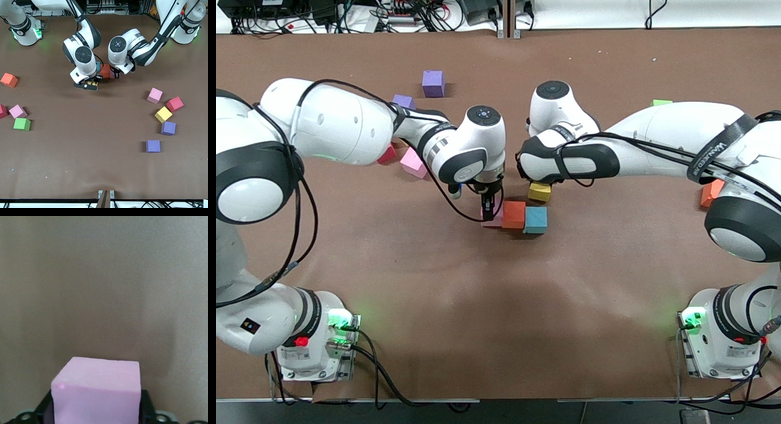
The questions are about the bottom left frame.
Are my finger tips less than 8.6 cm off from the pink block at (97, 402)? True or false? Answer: True
